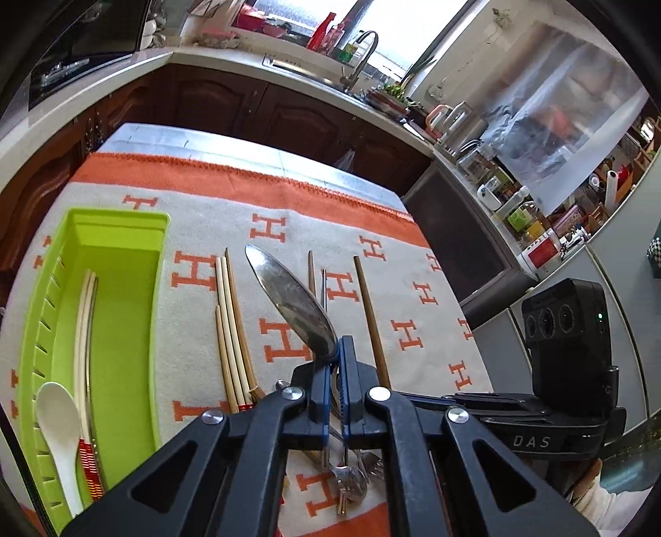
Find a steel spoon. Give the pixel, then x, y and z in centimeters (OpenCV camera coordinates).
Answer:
(288, 299), at (-1.6, 0.7, 9.7)

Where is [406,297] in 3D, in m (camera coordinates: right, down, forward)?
(0.118, 0.025, 0.375)

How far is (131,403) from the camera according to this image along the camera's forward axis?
0.13m

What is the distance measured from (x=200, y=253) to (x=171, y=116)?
2.398 feet

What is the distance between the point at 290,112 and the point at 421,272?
2.239 ft

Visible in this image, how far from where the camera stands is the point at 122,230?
0.18 metres

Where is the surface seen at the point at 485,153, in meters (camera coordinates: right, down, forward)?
(0.680, -0.553, 0.854)

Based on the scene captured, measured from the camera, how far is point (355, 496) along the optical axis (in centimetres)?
16.4

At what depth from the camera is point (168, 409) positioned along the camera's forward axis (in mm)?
147

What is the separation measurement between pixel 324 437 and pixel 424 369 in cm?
27.7

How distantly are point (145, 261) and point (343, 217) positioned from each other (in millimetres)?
309

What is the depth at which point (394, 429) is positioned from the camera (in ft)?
0.21

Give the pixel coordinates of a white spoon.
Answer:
(57,417)

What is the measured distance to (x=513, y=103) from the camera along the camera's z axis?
80.1 cm

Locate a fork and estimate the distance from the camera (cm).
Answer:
(372, 462), 19.4 cm

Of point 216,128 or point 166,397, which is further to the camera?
point 216,128

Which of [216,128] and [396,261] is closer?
[396,261]

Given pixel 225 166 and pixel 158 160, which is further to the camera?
pixel 225 166

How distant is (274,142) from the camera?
2.607 ft

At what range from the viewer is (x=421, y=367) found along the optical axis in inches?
11.96

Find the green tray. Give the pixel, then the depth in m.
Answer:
(120, 313), 0.163 m
